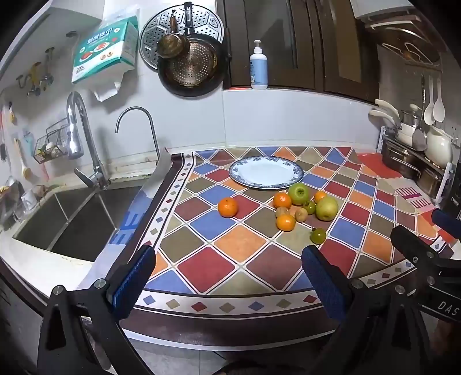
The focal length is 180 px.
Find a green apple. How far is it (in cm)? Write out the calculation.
Location: (299, 193)
Edge pixels: (294, 183), (304, 204)
Apparent size = √((304 − 294)² + (204 − 183)²) = 23 px
Actual size ≈ 5.0 cm
Depth = focal length × actual size ÷ apparent size = 180 × 5.0 ÷ 23 = 39.1 cm
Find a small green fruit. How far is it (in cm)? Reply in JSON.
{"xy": [317, 236], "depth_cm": 27.4}
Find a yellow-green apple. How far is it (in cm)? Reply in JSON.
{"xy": [326, 208], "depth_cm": 30.9}
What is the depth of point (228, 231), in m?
0.329
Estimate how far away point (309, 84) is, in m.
0.551
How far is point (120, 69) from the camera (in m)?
0.375
